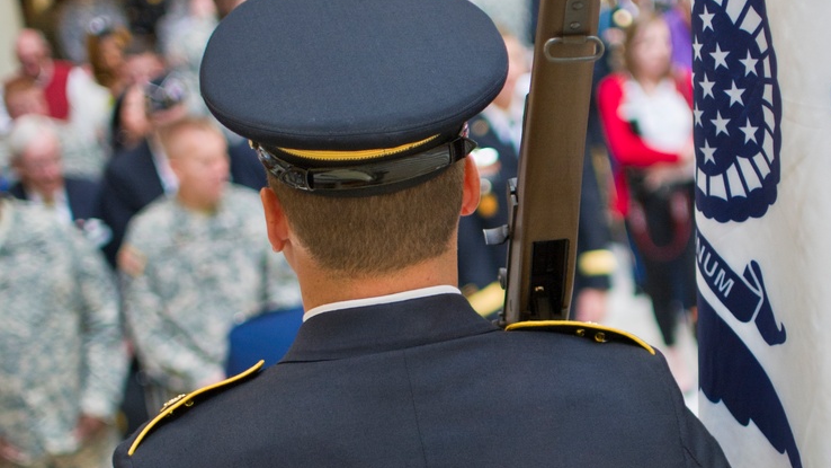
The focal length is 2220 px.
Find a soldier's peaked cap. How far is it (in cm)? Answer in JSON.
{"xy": [353, 80], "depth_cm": 197.6}
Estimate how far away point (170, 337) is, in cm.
469.5
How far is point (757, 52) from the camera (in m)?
2.202
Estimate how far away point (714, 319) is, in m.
2.350
